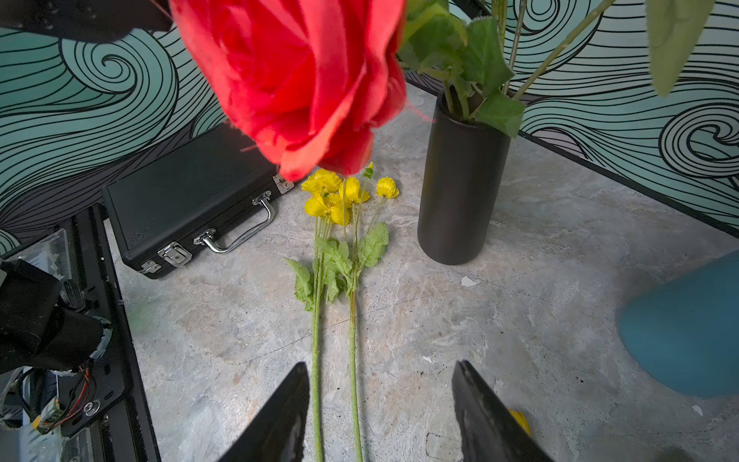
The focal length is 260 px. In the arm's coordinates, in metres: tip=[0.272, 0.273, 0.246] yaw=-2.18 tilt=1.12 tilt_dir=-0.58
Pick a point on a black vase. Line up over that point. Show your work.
Black vase: at (468, 148)
Spot straight below the gripper: (392, 421)
Error right in the picture ≈ 0.081 m
Error up in the picture ≈ 0.183 m
Picture right, in the arm's axes = (cos(yaw), sin(yaw)) = (cos(-2.18), sin(-2.18)) = (-0.572, -0.820)
Picture up, in the arm's axes = (-sin(yaw), cos(yaw)) = (0.820, -0.572)
Move = error right × picture right + error up × picture up = 0.081 × (-0.572, -0.820) + 0.183 × (0.820, -0.572) = (0.104, -0.171) m
New position = tip + move = (0.272, 0.273) + (0.104, -0.171) = (0.376, 0.102) m
Length of the move = √(0.104² + (-0.171)²) = 0.200 m
Lined up already (within 0.02 m)? 0.200 ≥ 0.02, so no
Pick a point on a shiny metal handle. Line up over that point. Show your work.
Shiny metal handle: at (204, 239)
Spot straight below the gripper: (392, 421)
Error right in the picture ≈ -0.293 m
Error up in the picture ≈ 0.221 m
Picture right, in the arm's axes = (cos(yaw), sin(yaw)) = (cos(-2.18), sin(-2.18)) = (-0.572, -0.820)
Picture up, in the arm's axes = (-sin(yaw), cos(yaw)) = (0.820, -0.572)
Move = error right × picture right + error up × picture up = -0.293 × (-0.572, -0.820) + 0.221 × (0.820, -0.572) = (0.349, 0.114) m
New position = tip + move = (0.272, 0.273) + (0.349, 0.114) = (0.621, 0.387) m
Length of the move = √(0.349² + 0.114²) = 0.367 m
Lined up already (within 0.02 m)? 0.367 ≥ 0.02, so no
